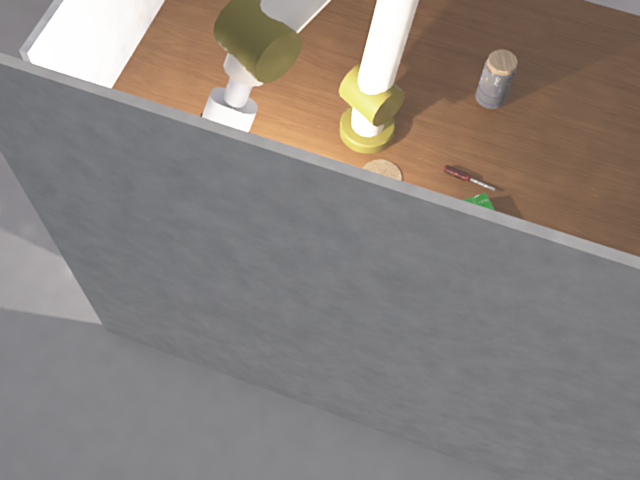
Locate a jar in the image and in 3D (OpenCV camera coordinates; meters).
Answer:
(496, 79), at (0.416, -0.379, 1.896)

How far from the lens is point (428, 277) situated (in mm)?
1463

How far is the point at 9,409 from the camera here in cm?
244.6

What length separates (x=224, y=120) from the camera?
4.718 feet

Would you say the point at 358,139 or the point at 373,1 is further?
the point at 373,1

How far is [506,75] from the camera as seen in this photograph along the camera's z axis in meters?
1.89

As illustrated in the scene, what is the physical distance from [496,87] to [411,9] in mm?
421

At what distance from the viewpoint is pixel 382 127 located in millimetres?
1909

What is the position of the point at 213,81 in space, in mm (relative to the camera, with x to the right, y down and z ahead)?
(-268, -398, 2019)

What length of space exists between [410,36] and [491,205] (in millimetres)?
547

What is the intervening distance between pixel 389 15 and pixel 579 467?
1.26 meters

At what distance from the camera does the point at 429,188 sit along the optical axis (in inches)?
74.44

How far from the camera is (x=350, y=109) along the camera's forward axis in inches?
76.65

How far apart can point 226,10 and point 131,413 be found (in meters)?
1.51

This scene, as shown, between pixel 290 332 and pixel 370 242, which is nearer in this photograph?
pixel 370 242

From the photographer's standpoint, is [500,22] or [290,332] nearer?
[290,332]

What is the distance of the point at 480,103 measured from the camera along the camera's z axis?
2.00m

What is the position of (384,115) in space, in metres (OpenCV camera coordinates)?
(0.146, -0.282, 1.821)
